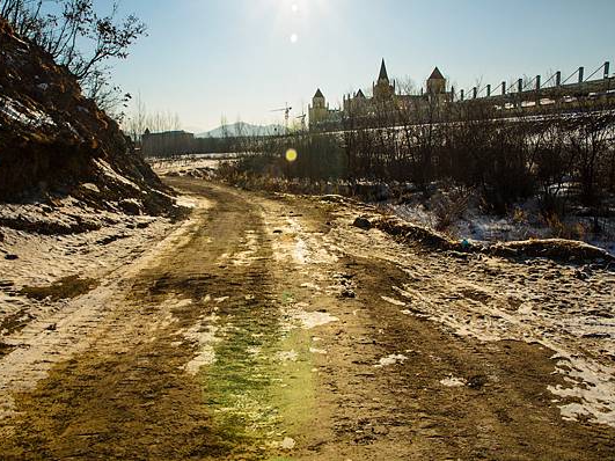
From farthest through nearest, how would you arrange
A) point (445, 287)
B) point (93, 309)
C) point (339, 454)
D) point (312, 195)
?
point (312, 195)
point (445, 287)
point (93, 309)
point (339, 454)

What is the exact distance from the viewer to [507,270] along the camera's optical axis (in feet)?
22.9

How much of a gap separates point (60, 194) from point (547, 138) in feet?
53.7

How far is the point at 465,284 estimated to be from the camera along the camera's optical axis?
643 centimetres

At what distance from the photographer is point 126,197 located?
1284 cm

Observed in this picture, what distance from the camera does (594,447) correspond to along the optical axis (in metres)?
2.72

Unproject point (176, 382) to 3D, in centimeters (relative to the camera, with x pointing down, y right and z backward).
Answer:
(114, -98, -338)

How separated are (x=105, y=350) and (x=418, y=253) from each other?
232 inches

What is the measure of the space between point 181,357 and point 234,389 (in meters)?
0.79

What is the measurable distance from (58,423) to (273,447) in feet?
4.58

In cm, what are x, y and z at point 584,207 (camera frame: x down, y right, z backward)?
(-72, 883, -1473)

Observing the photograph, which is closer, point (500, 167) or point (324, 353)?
point (324, 353)

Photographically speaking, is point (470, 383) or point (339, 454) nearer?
point (339, 454)

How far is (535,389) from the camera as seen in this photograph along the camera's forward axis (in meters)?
3.43

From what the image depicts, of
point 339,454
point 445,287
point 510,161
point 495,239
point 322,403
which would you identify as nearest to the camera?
point 339,454

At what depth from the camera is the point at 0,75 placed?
11.5m

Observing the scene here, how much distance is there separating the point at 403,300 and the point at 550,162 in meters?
13.5

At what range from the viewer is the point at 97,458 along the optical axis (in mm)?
2494

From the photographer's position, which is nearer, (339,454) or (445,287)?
(339,454)

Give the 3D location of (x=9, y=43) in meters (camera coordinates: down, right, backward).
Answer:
(-5.71, -9.09, -13.66)

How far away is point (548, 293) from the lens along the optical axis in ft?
19.3

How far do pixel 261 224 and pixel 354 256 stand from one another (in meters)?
4.50

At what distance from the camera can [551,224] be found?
536 inches
